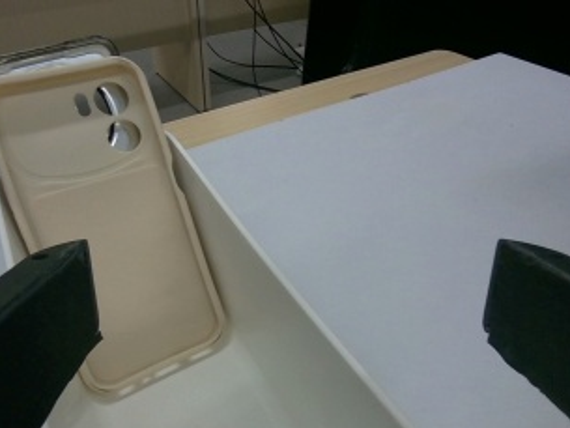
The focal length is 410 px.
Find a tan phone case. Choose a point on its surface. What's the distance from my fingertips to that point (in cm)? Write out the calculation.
Where the fingertips would meet: pixel (291, 251), depth ≈ 11.4 cm
Tan phone case: pixel (70, 116), depth ≈ 21.3 cm
Forward = object depth - fingertip depth = 21.3 - 11.4 = 9.9 cm
Right of the fingertips ≈ -10.8 cm
Down from the fingertips ≈ -6.4 cm
Distance = sqrt(forward^2 + right^2 + down^2) = sqrt(9.9^2 + (-10.8)^2 + (-6.4)^2) = 16.0 cm
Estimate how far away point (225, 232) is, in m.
0.195
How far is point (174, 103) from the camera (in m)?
1.915
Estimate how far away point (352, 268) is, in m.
0.288
